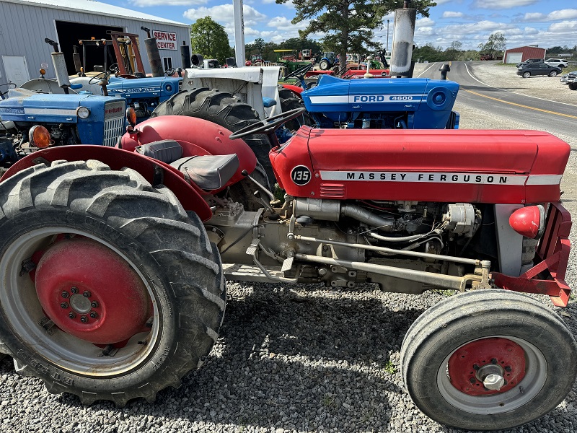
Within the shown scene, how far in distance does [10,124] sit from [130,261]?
4520mm

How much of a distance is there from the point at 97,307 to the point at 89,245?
299 millimetres

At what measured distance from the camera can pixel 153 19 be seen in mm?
23641

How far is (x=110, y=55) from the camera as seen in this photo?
10172 millimetres

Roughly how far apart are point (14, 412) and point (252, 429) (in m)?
1.18

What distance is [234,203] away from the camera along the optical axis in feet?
8.53

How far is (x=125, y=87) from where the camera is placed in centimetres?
742

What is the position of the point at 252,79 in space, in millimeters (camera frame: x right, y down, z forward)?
(-524, -2015, 6027)

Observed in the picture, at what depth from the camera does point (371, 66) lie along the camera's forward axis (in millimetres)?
19672

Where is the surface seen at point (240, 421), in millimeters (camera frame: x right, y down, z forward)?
(-232, 991, 1985)

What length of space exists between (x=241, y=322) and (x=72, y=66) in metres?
21.9

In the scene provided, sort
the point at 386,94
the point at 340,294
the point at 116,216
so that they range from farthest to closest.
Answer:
1. the point at 386,94
2. the point at 340,294
3. the point at 116,216

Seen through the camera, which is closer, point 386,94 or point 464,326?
point 464,326

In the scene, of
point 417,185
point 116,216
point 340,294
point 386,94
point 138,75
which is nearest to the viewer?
point 116,216

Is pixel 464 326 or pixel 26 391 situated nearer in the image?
pixel 464 326

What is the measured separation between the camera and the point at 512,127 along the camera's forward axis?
1025 centimetres

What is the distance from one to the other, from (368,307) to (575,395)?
1.24m

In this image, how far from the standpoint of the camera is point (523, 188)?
2.02 m

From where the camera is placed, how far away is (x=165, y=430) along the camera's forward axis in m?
1.93

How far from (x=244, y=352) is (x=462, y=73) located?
43.1 m

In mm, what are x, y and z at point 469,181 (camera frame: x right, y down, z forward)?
(900, -174, 2047)

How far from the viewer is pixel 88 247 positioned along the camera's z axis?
1933 millimetres

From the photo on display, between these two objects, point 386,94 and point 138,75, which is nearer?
point 386,94
